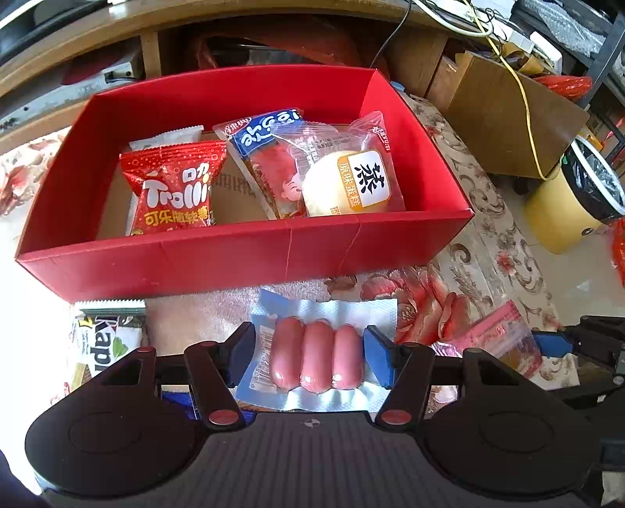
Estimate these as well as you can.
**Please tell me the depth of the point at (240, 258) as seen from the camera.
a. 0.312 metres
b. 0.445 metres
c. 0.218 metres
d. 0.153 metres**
d.

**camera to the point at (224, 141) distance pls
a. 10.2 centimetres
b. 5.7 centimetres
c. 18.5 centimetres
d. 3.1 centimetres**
c.

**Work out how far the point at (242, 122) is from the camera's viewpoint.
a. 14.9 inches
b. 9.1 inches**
b.

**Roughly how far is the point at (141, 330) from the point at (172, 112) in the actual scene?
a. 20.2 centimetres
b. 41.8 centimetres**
a.

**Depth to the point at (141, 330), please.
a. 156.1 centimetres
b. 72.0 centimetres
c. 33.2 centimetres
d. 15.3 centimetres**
d.

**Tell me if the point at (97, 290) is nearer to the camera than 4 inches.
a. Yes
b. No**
b.

